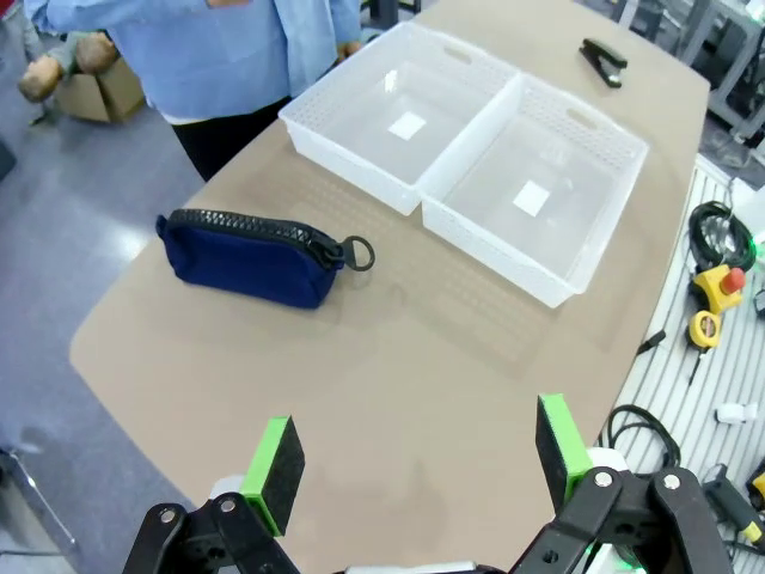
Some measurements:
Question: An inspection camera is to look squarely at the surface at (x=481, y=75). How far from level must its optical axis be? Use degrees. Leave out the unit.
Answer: 7

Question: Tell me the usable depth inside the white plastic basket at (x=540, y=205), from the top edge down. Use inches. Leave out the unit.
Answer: 3

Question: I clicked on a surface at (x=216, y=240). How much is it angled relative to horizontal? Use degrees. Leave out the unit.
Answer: 88

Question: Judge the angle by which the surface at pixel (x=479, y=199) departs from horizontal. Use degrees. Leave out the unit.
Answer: 1

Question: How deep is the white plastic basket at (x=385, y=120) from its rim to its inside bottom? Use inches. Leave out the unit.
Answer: 3

